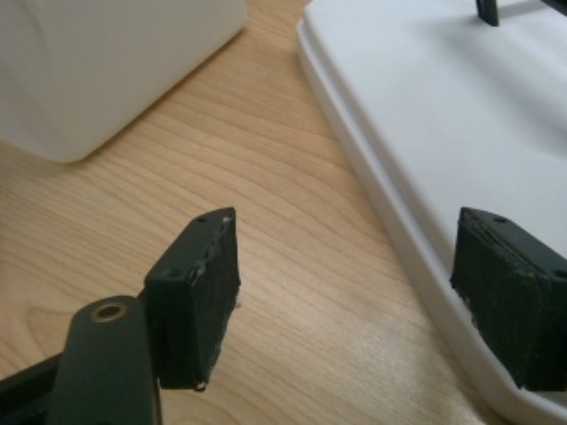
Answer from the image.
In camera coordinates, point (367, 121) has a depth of 16 cm.
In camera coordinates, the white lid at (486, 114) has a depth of 15 cm.
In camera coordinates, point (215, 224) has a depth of 9 cm.
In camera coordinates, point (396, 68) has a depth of 17 cm.
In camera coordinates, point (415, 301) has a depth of 13 cm.
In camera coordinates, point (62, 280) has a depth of 16 cm.
